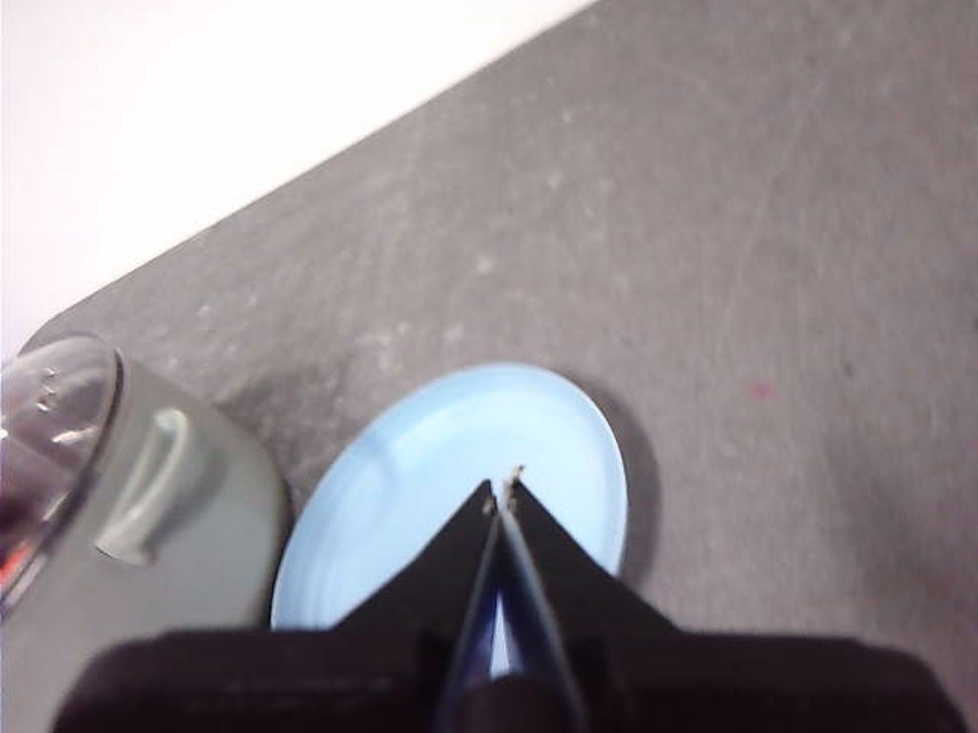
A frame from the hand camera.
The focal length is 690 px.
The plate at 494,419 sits 25.7 centimeters from the gripper's fingertips.
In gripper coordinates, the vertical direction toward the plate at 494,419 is down.
